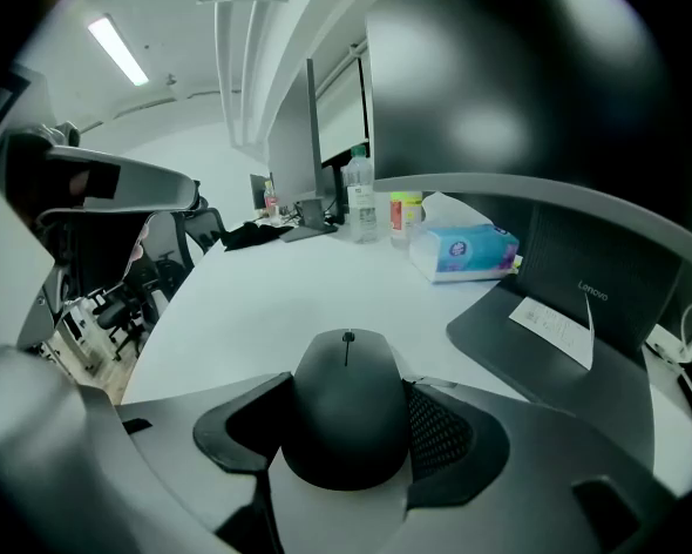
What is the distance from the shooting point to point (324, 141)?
1.221m

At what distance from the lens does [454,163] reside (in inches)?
5.10

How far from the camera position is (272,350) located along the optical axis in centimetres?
14.2

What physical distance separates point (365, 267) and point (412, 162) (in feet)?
0.546

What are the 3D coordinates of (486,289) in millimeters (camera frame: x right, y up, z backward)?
(176, -14, -189)

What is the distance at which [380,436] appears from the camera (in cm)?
6.5

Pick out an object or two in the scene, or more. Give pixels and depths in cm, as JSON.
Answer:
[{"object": "tissue box", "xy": [463, 250], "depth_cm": 18.7}, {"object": "black computer mouse", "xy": [347, 426], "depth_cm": 6.7}]

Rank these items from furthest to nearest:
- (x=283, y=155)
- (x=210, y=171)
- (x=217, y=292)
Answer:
1. (x=210, y=171)
2. (x=283, y=155)
3. (x=217, y=292)

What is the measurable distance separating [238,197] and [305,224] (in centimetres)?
252.3

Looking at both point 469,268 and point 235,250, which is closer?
point 469,268

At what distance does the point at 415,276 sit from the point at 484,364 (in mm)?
154

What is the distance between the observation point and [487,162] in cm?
10.5

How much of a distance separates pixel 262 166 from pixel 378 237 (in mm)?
3008

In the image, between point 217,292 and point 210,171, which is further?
point 210,171

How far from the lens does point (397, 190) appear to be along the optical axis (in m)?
0.199

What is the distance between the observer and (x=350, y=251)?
369 millimetres

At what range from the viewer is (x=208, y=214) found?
127.1cm

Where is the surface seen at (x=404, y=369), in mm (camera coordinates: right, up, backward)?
(41, -65, -113)
